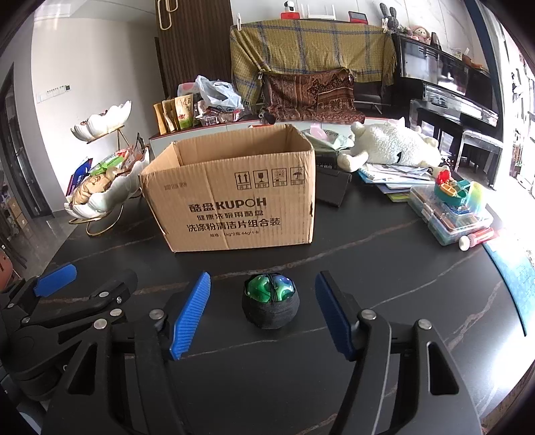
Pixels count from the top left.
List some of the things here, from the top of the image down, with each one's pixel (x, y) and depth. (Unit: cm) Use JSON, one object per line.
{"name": "white plastic bag", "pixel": [221, 95], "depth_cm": 127.9}
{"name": "white plush toy", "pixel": [390, 142], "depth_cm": 39.0}
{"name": "stack of papers", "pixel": [396, 181], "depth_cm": 38.0}
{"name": "brown cardboard box", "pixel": [252, 187], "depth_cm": 24.7}
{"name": "black and green ball", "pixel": [270, 301], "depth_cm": 18.6}

